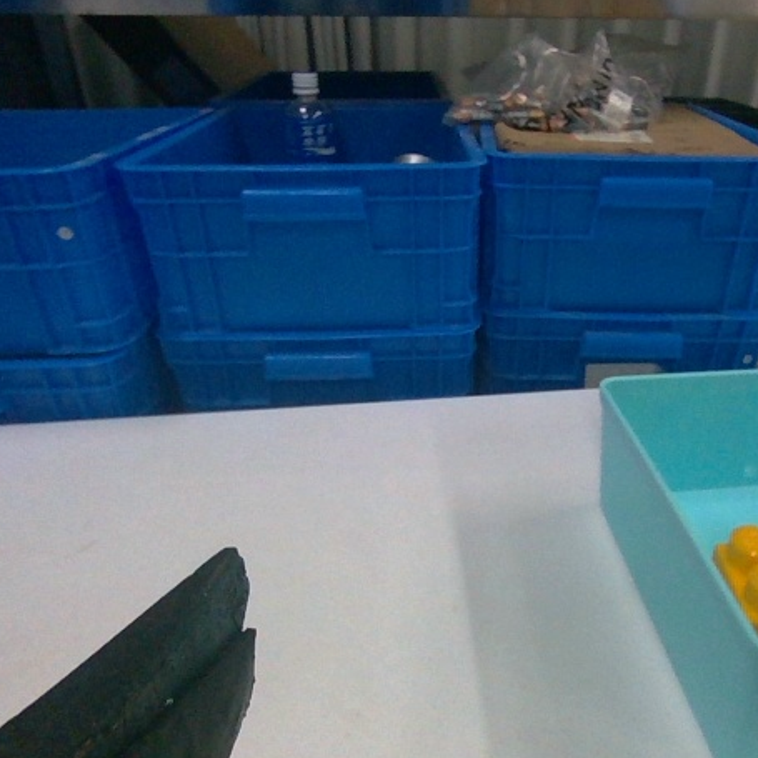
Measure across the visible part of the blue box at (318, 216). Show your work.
True span ≈ 29.3 cm
Edges: (142, 221), (476, 212)
Span in the image = √((476 − 142)² + (221 − 212)²) = 334 px
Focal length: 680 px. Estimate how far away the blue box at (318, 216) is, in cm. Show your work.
Distance = focal length × true span ÷ span in the image = 680 × 29.3 ÷ 334 = 59.7 cm
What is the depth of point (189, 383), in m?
0.670
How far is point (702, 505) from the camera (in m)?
0.497
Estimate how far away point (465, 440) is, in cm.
57.9
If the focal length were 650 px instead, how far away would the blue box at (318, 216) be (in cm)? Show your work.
Distance = focal length × true span ÷ span in the image = 650 × 29.3 ÷ 334 = 57.0 cm
